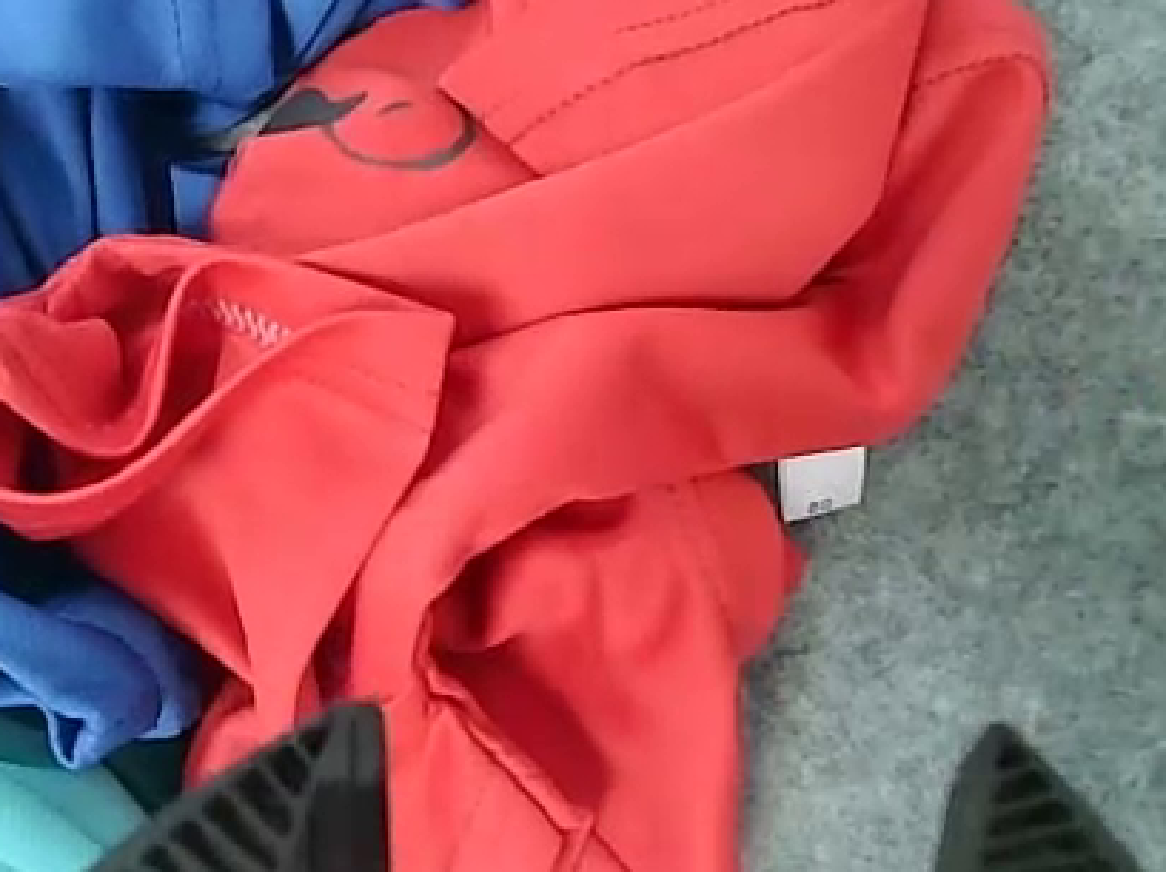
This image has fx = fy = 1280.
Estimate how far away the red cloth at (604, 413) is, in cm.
21.0
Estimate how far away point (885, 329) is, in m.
0.211
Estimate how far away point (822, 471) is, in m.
0.223
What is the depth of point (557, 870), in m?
0.229
